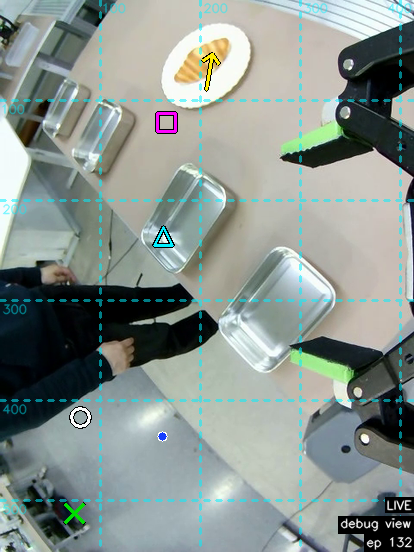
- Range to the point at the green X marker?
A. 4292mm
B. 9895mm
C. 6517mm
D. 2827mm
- D. 2827mm
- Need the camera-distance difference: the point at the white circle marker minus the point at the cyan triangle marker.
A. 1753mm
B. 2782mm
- A. 1753mm
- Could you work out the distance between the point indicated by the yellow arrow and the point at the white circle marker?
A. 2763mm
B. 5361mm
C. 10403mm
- A. 2763mm
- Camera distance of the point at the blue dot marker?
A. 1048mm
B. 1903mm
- B. 1903mm
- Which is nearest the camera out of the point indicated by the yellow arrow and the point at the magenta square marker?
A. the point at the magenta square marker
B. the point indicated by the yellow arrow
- B. the point indicated by the yellow arrow
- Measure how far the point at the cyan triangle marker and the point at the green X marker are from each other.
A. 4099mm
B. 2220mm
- A. 4099mm
